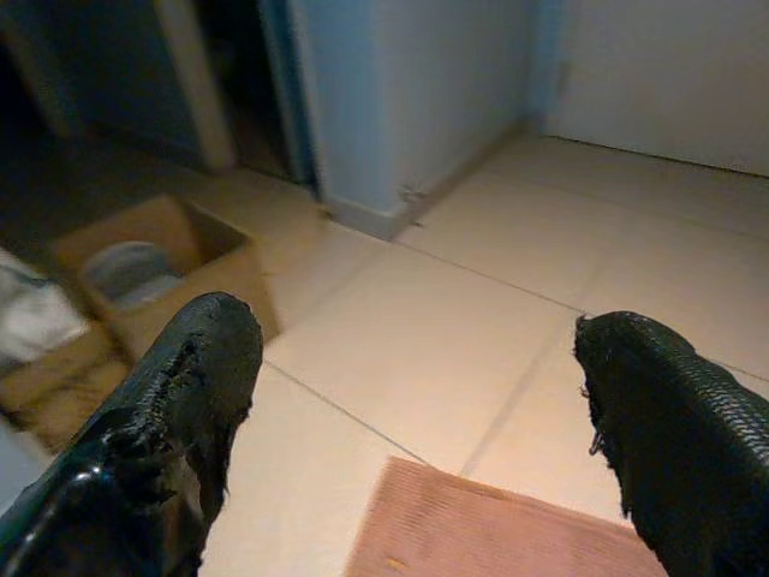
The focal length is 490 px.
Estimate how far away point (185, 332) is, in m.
0.078
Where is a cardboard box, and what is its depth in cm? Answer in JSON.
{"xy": [218, 263], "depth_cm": 91.6}
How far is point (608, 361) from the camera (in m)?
0.089
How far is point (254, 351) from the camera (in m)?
0.101
